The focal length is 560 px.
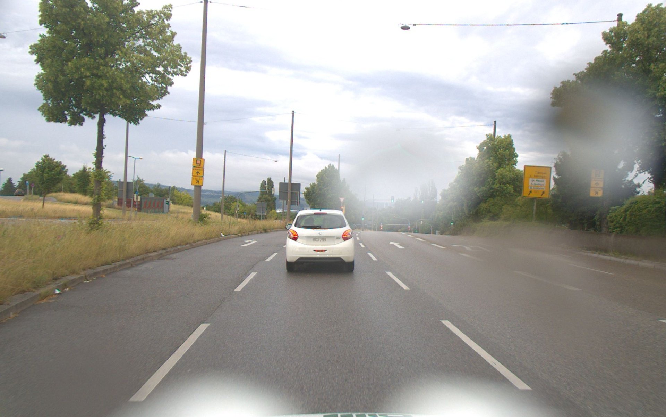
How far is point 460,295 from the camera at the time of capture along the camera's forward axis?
33.5ft

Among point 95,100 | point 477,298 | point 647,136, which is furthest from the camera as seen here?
point 647,136

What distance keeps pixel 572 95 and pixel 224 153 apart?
1741 centimetres

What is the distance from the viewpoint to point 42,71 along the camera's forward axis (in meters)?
16.7

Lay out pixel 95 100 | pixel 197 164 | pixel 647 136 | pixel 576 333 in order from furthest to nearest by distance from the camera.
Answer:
pixel 197 164, pixel 647 136, pixel 95 100, pixel 576 333

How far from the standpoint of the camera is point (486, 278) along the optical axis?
12593mm

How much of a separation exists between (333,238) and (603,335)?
21.8 feet

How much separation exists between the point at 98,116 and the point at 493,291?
14730 mm

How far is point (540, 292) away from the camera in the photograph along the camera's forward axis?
10.5 m

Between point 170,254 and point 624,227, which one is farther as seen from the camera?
point 624,227

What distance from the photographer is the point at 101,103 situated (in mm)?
17059

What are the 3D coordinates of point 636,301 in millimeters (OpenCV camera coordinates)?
(5270, 1627, 9914)

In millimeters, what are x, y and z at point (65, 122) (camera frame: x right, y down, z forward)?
(-8432, -2420, 17281)

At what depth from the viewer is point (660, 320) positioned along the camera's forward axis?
818 cm

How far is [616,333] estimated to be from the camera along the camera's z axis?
23.5 feet

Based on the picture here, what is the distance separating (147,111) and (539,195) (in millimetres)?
26399

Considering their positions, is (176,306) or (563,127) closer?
(176,306)

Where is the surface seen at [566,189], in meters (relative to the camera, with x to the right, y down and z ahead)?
(12.83, -0.85, 31.47)

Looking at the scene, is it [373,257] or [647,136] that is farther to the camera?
[647,136]

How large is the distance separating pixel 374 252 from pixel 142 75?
378 inches

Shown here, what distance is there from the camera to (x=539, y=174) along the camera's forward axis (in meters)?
36.5

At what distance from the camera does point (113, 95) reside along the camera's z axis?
54.7 ft

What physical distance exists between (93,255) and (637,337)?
437 inches
